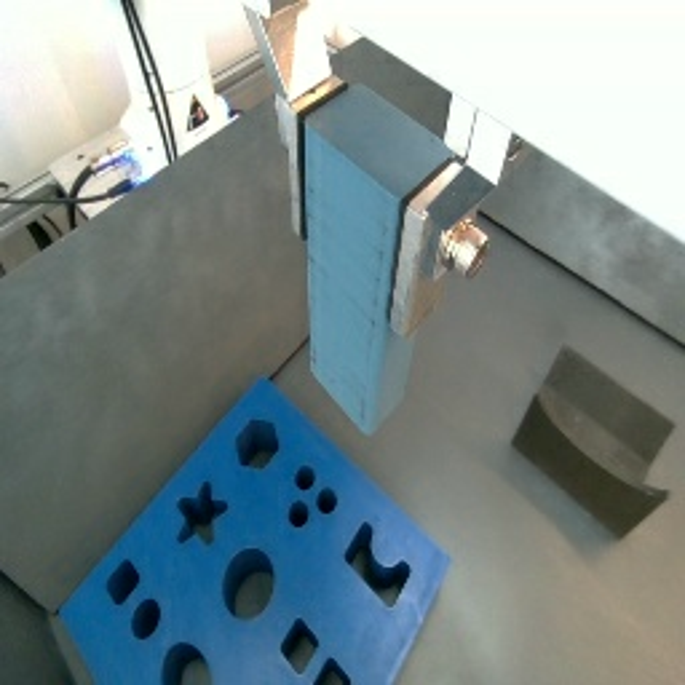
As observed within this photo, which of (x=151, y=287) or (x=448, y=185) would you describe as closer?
(x=448, y=185)

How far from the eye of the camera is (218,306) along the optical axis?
0.457 m

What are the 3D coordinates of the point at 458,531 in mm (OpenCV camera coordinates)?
(122, 137, 409)

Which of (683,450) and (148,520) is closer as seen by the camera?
(148,520)

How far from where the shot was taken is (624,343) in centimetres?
51.6

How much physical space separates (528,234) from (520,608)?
0.389 metres

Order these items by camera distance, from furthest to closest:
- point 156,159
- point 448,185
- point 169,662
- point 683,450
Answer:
point 156,159, point 683,450, point 169,662, point 448,185

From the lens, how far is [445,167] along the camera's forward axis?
115mm

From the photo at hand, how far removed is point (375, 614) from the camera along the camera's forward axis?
33.0cm

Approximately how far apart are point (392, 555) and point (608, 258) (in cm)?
41.5

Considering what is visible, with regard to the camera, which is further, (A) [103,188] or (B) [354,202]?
(A) [103,188]

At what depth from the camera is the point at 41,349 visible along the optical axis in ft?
1.209

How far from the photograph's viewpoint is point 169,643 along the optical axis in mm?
321

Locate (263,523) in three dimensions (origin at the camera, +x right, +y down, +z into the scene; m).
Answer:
(-0.062, 0.116, 0.365)

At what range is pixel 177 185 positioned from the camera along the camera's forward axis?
1.423 feet

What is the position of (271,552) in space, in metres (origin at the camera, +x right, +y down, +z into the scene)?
(-0.053, 0.131, 0.353)

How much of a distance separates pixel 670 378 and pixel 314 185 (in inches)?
21.41

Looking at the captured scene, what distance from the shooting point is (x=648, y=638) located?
363mm

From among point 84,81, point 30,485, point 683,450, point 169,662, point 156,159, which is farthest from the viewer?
point 84,81

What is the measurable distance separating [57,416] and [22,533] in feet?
0.260

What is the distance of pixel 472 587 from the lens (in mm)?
384

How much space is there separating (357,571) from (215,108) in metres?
0.487

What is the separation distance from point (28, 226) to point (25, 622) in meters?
0.651
